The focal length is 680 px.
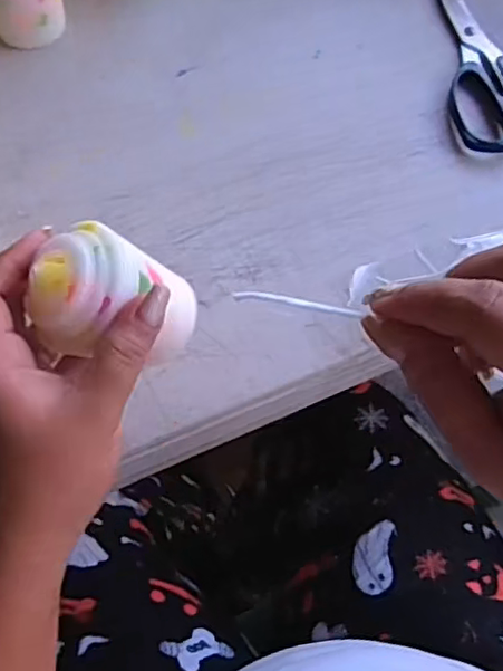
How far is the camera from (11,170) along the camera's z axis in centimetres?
44.2

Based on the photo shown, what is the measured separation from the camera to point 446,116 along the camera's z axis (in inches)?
18.08

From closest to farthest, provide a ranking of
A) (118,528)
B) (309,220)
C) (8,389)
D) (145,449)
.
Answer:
1. (8,389)
2. (145,449)
3. (309,220)
4. (118,528)

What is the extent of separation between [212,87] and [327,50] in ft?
0.29

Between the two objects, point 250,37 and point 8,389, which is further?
point 250,37

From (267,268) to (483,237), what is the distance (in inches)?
5.30

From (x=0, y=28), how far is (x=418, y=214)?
306mm

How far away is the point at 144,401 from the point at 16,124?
21.7 centimetres

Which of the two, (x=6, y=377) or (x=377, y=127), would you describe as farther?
(x=377, y=127)

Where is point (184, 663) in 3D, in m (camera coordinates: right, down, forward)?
(-0.046, 0.226, 0.452)

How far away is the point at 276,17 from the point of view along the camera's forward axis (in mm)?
506

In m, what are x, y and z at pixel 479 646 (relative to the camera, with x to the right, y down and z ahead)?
(0.143, 0.196, 0.411)

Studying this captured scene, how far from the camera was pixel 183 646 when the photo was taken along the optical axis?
1.520ft

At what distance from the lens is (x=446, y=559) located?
45.5cm

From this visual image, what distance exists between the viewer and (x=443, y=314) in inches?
8.34

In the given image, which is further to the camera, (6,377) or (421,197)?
(421,197)

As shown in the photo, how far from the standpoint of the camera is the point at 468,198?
43.4 centimetres

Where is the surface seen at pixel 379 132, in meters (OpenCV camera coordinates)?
(0.085, -0.132, 0.455)

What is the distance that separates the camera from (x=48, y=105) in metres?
0.47

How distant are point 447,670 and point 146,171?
0.35 metres

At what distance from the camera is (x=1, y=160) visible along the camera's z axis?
44.5cm

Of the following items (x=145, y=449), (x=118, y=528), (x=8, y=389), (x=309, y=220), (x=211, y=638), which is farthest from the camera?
(x=118, y=528)

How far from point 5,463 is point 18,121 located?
279mm
